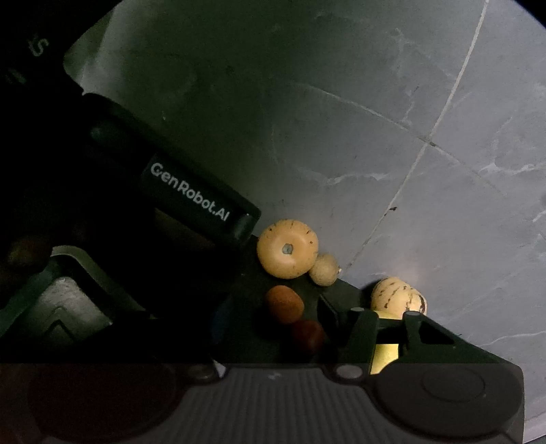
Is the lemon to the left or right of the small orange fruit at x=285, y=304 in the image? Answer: right
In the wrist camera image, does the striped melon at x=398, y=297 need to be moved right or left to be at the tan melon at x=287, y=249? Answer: left
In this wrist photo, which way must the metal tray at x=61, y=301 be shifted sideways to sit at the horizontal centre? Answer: right
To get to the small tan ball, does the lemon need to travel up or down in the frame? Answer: up
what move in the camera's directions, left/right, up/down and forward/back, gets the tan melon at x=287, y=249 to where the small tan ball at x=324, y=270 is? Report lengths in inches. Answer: right 1.1 inches, then down 0.6 inches, then forward 0.3 inches
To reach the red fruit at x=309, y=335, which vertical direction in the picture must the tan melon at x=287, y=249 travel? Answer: down
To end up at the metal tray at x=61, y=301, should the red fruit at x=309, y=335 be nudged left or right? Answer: left
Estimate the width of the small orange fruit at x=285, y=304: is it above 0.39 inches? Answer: yes
